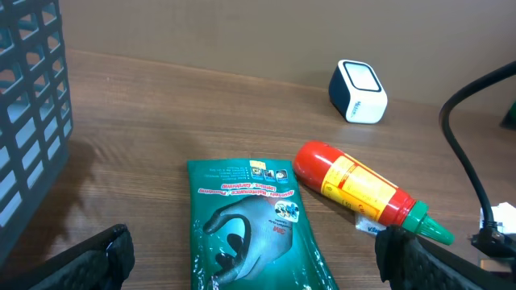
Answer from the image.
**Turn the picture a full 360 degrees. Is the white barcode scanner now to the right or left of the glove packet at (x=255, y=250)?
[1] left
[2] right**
2

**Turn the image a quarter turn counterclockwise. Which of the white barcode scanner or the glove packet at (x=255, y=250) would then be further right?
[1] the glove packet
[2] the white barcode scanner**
1

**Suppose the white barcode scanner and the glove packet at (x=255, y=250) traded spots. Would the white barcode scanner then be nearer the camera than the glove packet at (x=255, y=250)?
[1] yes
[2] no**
1

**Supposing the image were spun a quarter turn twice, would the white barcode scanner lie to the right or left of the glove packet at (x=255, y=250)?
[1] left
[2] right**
1

